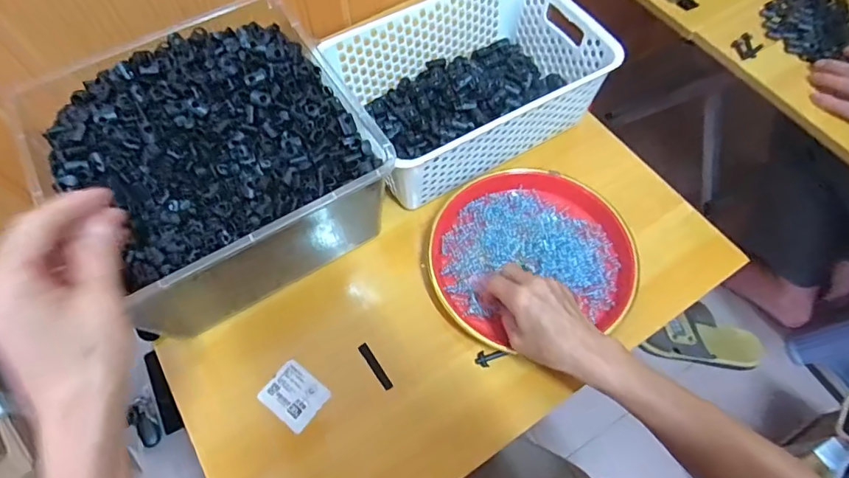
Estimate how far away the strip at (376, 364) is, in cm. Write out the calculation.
Endpoints: (361, 344), (390, 389)
Physical span ≈ 5.5 cm
Apparent span = sqrt((390 - 361)^2 + (389 - 344)^2) = 54 px
Focal length ≈ 490 px
Depth = focal length * physical span / apparent span = 490 * 5.5 / 54 = 49.9 cm
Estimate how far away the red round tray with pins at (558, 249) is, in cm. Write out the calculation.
Endpoints: (428, 260), (639, 260)
Physical span ≈ 24.1 cm
Apparent span = 639 - 428 = 211 px
Depth = focal length * physical span / apparent span = 490 * 24.1 / 211 = 56.0 cm
